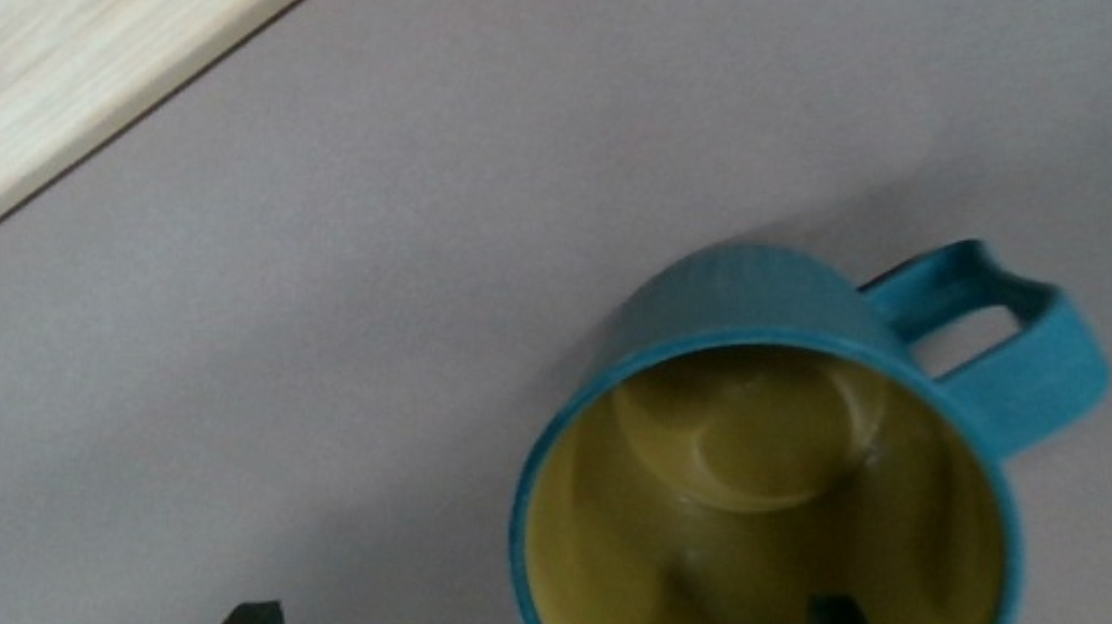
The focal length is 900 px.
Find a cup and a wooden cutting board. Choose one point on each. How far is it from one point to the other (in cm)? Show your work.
Cup: pixel (757, 454), depth ≈ 22.3 cm
Wooden cutting board: pixel (28, 19), depth ≈ 22.1 cm
Difference in the image plane ≈ 21.2 cm
Depth difference = 22.3 - 22.1 = 0.2 cm
Total distance = √(difference in the image plane² + depth difference²) = √(21.2² + 0.2²) = 21.2 cm
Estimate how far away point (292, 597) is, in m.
0.27
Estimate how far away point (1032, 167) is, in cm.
21.5
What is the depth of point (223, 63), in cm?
23.0
